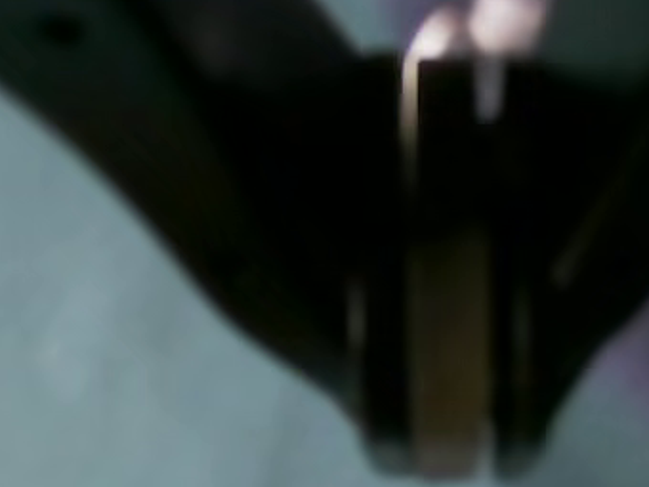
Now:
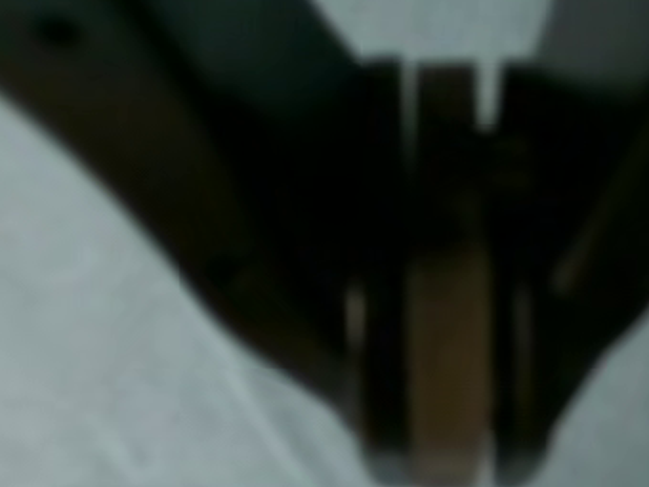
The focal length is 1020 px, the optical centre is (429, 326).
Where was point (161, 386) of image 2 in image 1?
out of view
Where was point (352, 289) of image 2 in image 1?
on the gripper
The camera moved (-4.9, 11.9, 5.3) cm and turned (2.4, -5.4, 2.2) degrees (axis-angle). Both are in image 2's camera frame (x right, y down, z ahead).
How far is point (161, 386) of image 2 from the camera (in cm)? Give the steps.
Match in image 1: out of view, so can't triangulate
Depth ≈ 23.7 cm
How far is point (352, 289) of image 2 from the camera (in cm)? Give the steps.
Match in image 1: it moves with the camera, so can't triangulate
Depth ≈ 9.3 cm
